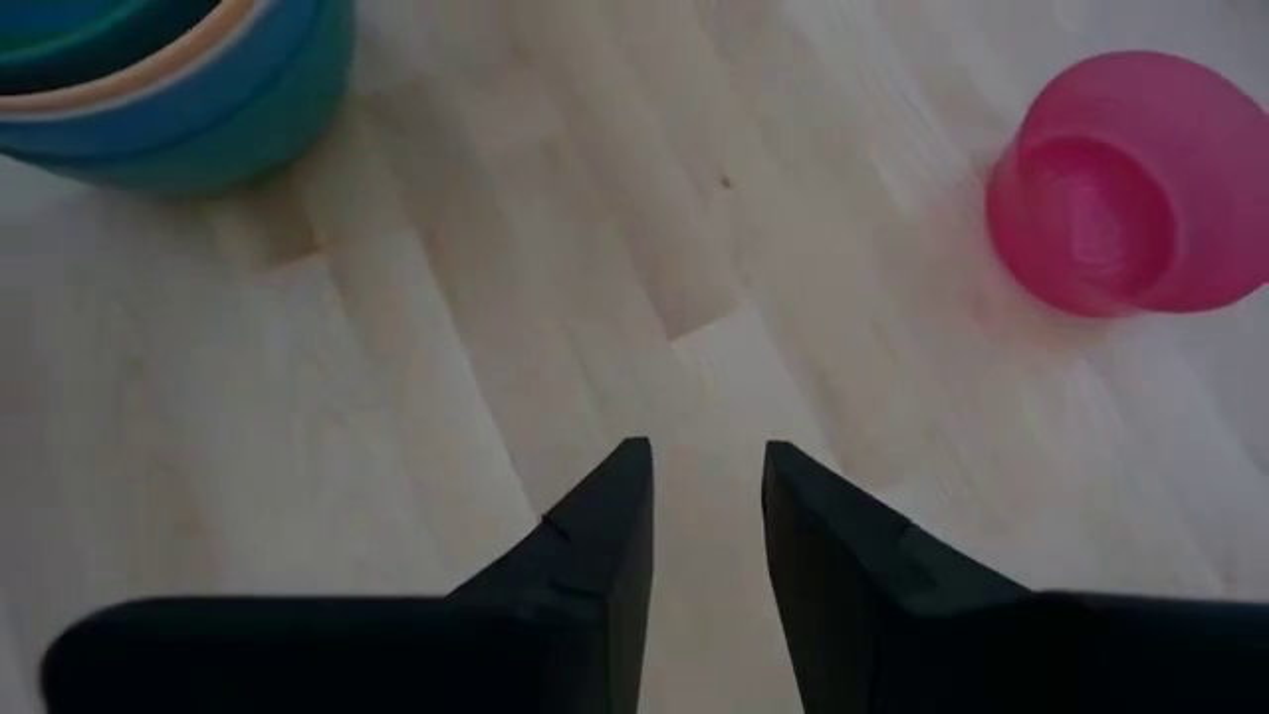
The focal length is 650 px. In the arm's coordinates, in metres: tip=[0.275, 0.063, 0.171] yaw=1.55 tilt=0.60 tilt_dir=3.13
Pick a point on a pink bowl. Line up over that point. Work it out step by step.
Pink bowl: pixel (1131, 177)
Going straight down, the gripper lands at: (669, 498)
Gap right in the image: about 0.227 m
Gap up in the image: about 0.152 m
Image right, in the arm's axes = (cos(yaw), sin(yaw)) = (cos(1.55), sin(1.55)) = (0.021, 1.000)
Image up, in the arm's axes = (-sin(yaw), cos(yaw)) = (-1.000, 0.021)
Move = gap right * image right + gap up * image up = 0.227 * (0.021, 1.000) + 0.152 * (-1.000, 0.021) = (-0.147, 0.230) m
New position = tip + move = (0.275, 0.063) + (-0.147, 0.230) = (0.128, 0.293) m
Length of the move = sqrt((-0.147)^2 + 0.230^2) = 0.273 m
Lined up to begin with (within 0.02 m)? 0.273 >= 0.02, so no
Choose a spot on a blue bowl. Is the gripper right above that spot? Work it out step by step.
Blue bowl: pixel (125, 127)
Going straight down, the gripper lands at: (669, 498)
Gap right in the image: about -0.190 m
Gap up in the image: about 0.121 m
Image right, in the arm's axes = (cos(yaw), sin(yaw)) = (cos(1.55), sin(1.55)) = (0.021, 1.000)
Image up, in the arm's axes = (-sin(yaw), cos(yaw)) = (-1.000, 0.021)
Move = gap right * image right + gap up * image up = -0.190 * (0.021, 1.000) + 0.121 * (-1.000, 0.021) = (-0.125, -0.187) m
New position = tip + move = (0.275, 0.063) + (-0.125, -0.187) = (0.150, -0.124) m
Length of the move = sqrt((-0.125)^2 + (-0.187)^2) = 0.225 m
Lined up (within 0.02 m)? 0.225 >= 0.02, so no
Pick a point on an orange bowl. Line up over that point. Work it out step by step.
Orange bowl: pixel (169, 60)
Going straight down, the gripper lands at: (669, 498)
Gap right in the image: about -0.167 m
Gap up in the image: about 0.138 m
Image right, in the arm's axes = (cos(yaw), sin(yaw)) = (cos(1.55), sin(1.55)) = (0.021, 1.000)
Image up, in the arm's axes = (-sin(yaw), cos(yaw)) = (-1.000, 0.021)
Move = gap right * image right + gap up * image up = -0.167 * (0.021, 1.000) + 0.138 * (-1.000, 0.021) = (-0.142, -0.164) m
New position = tip + move = (0.275, 0.063) + (-0.142, -0.164) = (0.133, -0.101) m
Length of the move = sqrt((-0.142)^2 + (-0.164)^2) = 0.217 m
Lined up to begin with (within 0.02 m)? 0.217 >= 0.02, so no
